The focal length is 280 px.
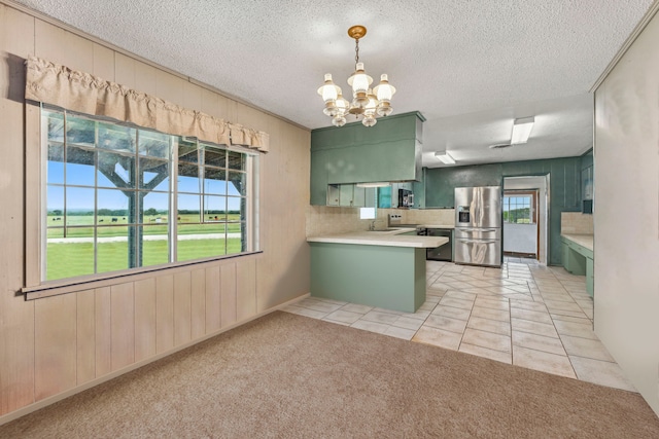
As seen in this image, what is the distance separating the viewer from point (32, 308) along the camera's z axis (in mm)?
1768

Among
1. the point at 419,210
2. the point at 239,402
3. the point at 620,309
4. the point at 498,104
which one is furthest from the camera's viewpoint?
the point at 419,210

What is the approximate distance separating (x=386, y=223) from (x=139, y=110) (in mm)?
5654

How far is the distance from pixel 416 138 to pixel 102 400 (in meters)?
3.82

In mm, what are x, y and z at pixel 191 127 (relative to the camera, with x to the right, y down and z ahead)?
(-1288, -852, 2580)

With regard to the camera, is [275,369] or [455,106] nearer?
[275,369]

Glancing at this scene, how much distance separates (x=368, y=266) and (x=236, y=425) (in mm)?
2443

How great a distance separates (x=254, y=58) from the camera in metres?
2.30

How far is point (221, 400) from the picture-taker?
1.88m

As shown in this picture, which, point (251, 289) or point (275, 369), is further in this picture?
point (251, 289)

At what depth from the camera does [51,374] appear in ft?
6.02

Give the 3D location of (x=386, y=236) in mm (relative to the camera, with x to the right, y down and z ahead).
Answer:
(850, 260, 4125)

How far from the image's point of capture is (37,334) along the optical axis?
1.78m

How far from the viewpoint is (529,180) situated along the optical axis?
793 centimetres

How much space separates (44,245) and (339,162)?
3161 mm

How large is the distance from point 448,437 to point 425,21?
2.54 meters

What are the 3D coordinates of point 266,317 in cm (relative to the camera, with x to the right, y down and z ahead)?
(-78, 120, 341)

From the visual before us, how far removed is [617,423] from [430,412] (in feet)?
3.50

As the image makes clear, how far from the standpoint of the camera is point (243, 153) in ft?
10.9

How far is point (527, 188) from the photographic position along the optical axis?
8.20 meters

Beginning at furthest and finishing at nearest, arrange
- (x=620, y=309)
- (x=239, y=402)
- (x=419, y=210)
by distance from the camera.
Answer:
(x=419, y=210) → (x=620, y=309) → (x=239, y=402)

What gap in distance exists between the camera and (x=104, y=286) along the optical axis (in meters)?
2.07
